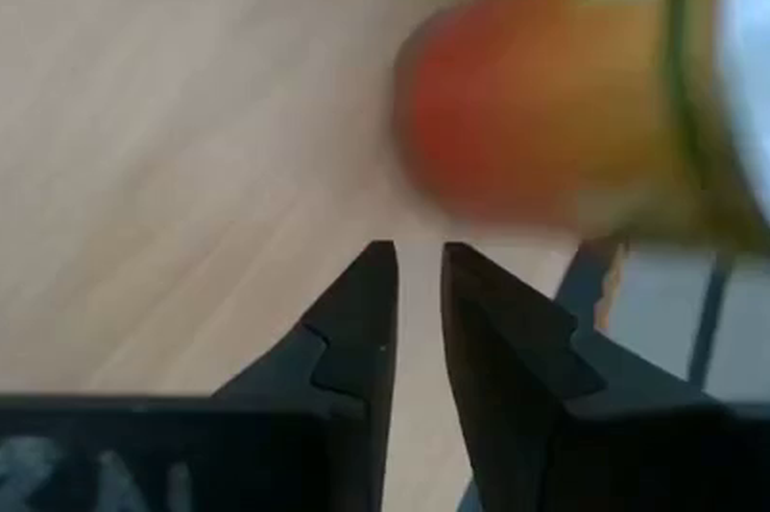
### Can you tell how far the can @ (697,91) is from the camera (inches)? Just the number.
3.4

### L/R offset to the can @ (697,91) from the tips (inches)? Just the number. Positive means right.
1.4

